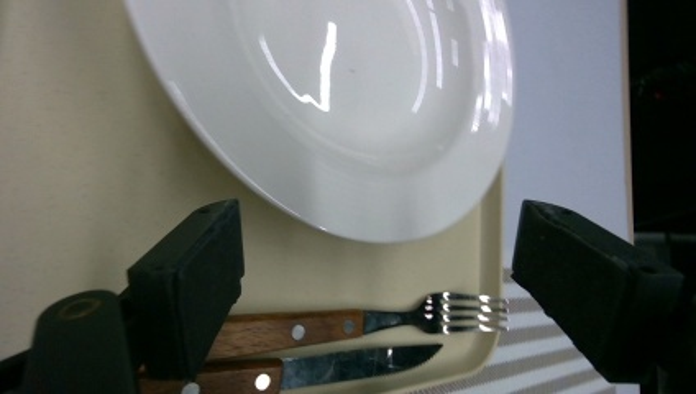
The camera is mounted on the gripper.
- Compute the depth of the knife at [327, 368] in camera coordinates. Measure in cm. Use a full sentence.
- The distance between the lens and the knife at [327, 368] is 16.4 centimeters.
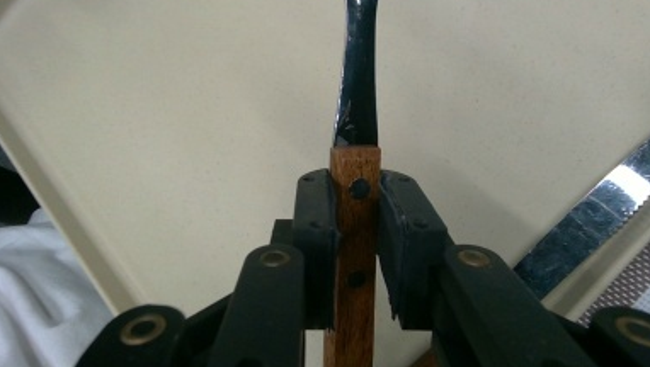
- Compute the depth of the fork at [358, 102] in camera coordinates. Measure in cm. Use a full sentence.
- The distance between the lens and the fork at [358, 102] is 8.8 centimeters.
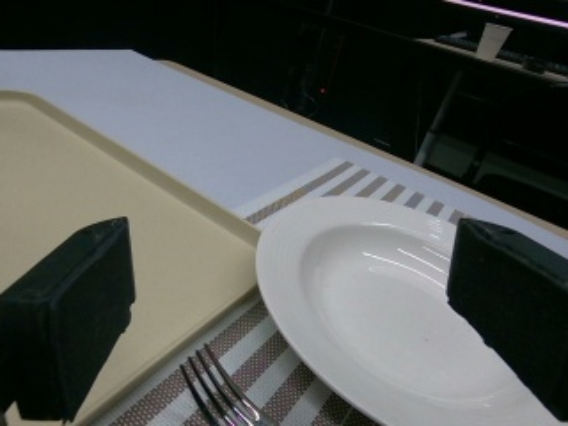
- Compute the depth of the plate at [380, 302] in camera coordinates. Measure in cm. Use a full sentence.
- The distance between the lens and the plate at [380, 302] is 27.1 centimeters.
